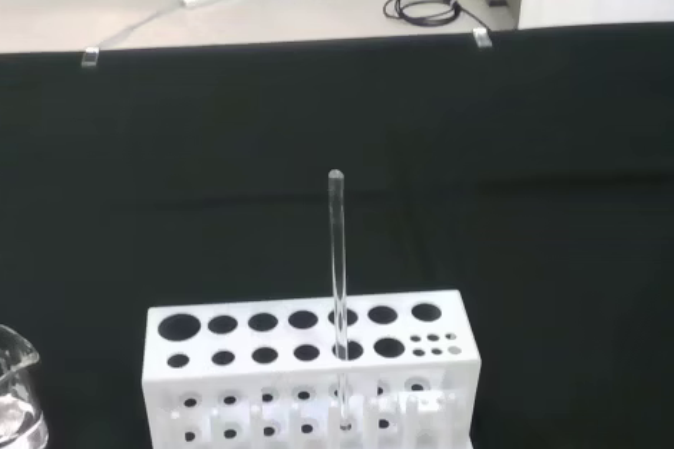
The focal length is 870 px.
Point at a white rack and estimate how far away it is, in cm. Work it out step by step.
Location: (238, 379)
Opposite edges: (146, 403), (477, 380)
Apparent size = sqrt((477 - 146)**2 + (403 - 380)**2) = 332 px
Actual size ~ 22.6 cm
Distance = focal length * actual size / apparent size = 870 * 22.6 / 332 = 59.2 cm
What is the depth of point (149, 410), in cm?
59.6
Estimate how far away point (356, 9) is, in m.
2.782
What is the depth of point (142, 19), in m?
2.732
